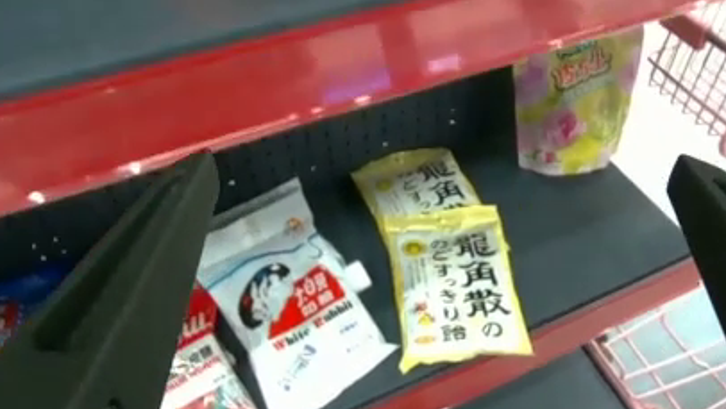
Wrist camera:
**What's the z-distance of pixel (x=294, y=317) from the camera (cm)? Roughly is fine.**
Approximately 58 centimeters.

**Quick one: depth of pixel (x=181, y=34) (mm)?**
Approximately 248 millimeters.

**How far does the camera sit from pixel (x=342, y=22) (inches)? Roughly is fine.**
Approximately 10 inches.

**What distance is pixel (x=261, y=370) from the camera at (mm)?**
Approximately 559 millimeters.

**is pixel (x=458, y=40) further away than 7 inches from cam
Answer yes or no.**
Yes.

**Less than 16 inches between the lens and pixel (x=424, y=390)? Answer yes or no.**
No.

